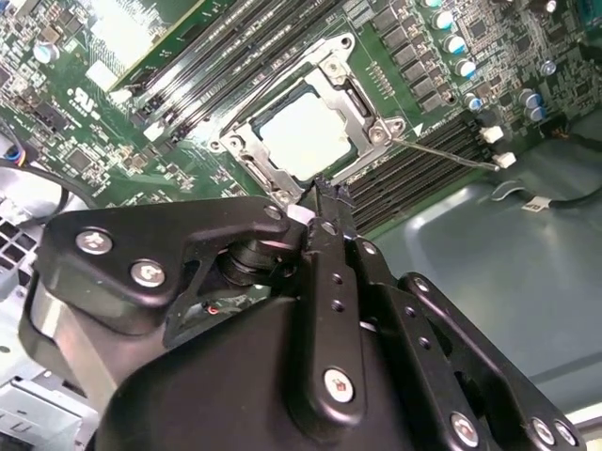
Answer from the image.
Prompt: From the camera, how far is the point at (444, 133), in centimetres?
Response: 21.9 cm

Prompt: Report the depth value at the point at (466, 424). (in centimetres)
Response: 6.6 cm

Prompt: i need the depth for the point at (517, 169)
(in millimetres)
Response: 225 mm

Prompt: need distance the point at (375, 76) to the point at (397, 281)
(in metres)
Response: 0.131 m

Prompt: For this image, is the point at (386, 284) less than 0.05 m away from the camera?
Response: No

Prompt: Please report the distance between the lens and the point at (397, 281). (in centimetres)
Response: 11.7 cm

